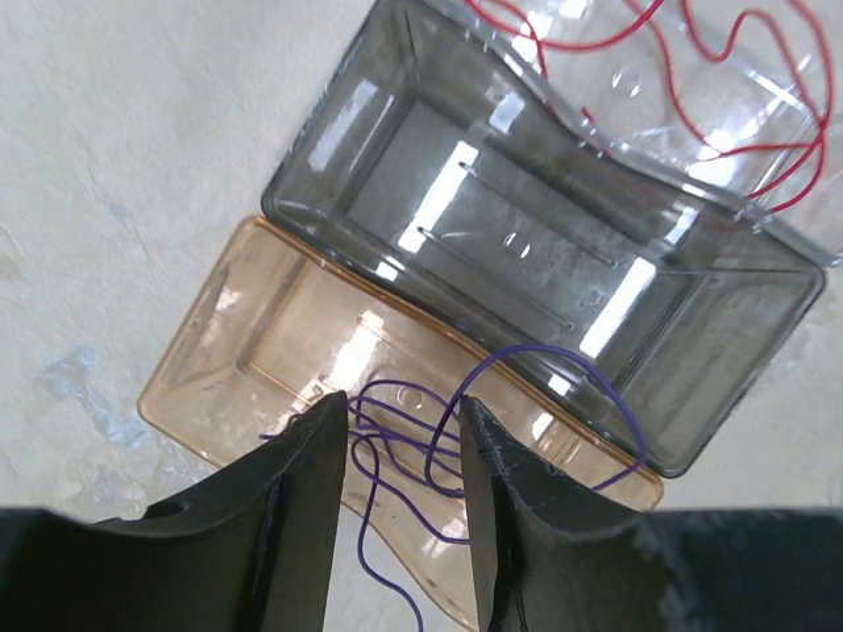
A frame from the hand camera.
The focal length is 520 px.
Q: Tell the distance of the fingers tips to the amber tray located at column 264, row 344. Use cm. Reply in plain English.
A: It measures 10.7 cm.
